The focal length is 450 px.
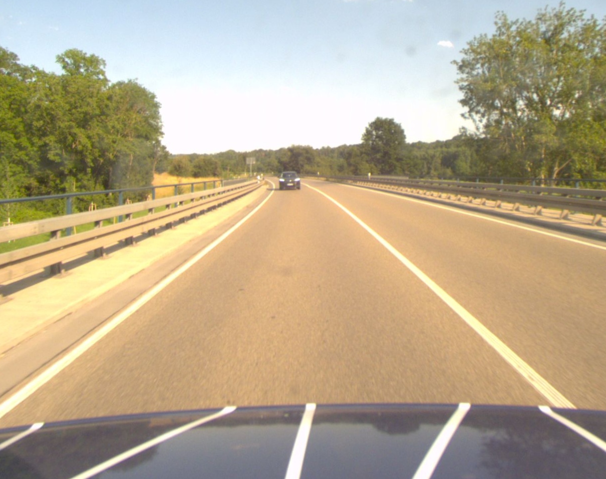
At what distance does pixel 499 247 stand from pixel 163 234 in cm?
794

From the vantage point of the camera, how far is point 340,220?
15018mm

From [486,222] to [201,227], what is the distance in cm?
822

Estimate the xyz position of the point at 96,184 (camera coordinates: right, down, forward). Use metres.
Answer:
(-23.50, -6.43, 51.92)

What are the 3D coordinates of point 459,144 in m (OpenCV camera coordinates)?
(15.63, -9.39, 43.85)

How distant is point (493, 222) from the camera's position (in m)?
13.1

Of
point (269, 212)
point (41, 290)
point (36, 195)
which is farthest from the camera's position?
point (36, 195)

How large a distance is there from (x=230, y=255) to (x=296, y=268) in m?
2.02

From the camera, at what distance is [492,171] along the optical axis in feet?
148

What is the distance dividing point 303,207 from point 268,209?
1565 mm

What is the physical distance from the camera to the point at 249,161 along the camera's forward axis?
1949 inches

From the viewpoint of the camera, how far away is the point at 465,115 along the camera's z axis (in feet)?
138

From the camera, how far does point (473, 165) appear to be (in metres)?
48.2

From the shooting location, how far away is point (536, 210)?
1267 centimetres

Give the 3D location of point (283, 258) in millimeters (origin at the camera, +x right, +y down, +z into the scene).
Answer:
(-356, 339, 8882)

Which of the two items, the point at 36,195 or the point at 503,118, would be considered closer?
the point at 503,118

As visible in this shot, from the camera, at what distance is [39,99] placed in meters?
48.8

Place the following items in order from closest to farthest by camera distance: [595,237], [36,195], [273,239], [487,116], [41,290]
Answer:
[41,290] → [595,237] → [273,239] → [487,116] → [36,195]

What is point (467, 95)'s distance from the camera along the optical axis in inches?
1863

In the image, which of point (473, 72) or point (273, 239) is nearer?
point (273, 239)

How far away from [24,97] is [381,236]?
52.7 m

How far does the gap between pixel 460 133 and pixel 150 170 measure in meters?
46.7

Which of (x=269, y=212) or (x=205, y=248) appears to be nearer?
(x=205, y=248)
